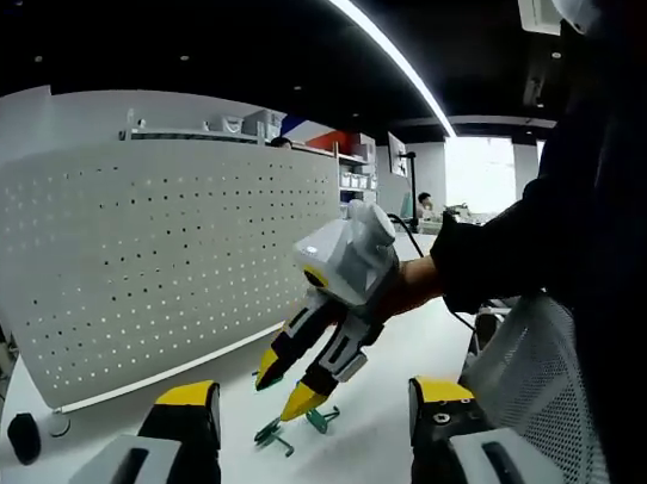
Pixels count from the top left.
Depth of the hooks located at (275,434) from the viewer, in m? Close to 0.23 metres.
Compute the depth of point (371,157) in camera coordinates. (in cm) Approximately 507 centimetres.
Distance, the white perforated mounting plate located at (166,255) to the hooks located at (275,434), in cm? My estimate is 29 centimetres.
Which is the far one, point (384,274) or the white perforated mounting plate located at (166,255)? The more distant is the white perforated mounting plate located at (166,255).
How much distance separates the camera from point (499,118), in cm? Roughly 389 centimetres from the viewpoint.
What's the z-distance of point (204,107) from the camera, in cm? About 264 centimetres.
